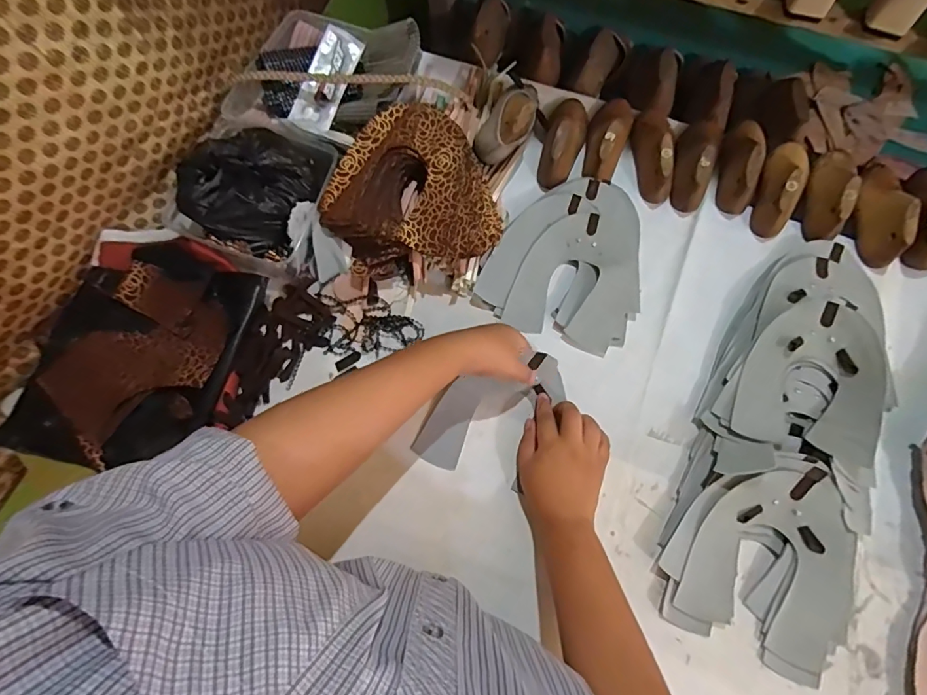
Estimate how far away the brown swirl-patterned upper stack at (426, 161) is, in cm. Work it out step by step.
Edges: (318, 210), (499, 211)
Real size ≈ 21.1 cm
Size in pixels = √((499 − 318)² + (211 − 210)²) = 181 px
Focal length ≈ 470 px
Depth = focal length × real size / size in pixels = 470 × 21.1 / 181 = 54.8 cm
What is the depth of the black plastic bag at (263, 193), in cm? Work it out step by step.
Edges: (191, 148), (313, 202)
Real size ≈ 15.0 cm
Size in pixels = √((313 − 191)² + (202 − 148)²) = 133 px
Depth = focal length × real size / size in pixels = 470 × 15.0 / 133 = 53.0 cm
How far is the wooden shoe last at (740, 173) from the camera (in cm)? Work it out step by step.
Edges: (749, 120), (731, 215)
Real size ≈ 12.1 cm
Size in pixels = √((749 − 731)² + (215 − 120)²) = 97 px
Depth = focal length × real size / size in pixels = 470 × 12.1 / 97 = 58.6 cm
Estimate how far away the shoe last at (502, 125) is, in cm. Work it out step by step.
Edges: (532, 87), (483, 163)
Real size ≈ 11.4 cm
Size in pixels = √((532 − 483)² + (163 − 87)²) = 90 px
Depth = focal length × real size / size in pixels = 470 × 11.4 / 90 = 59.5 cm
